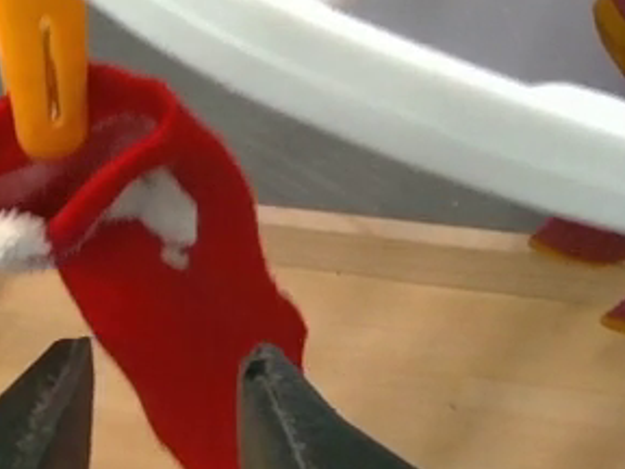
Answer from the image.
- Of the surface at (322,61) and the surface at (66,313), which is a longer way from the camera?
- The surface at (66,313).
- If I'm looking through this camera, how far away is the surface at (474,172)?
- 116 millimetres.
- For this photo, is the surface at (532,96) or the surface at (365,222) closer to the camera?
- The surface at (532,96).
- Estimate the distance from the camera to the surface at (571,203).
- 118 millimetres.
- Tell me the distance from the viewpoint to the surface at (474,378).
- 602 millimetres.
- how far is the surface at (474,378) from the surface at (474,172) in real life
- 502 millimetres.
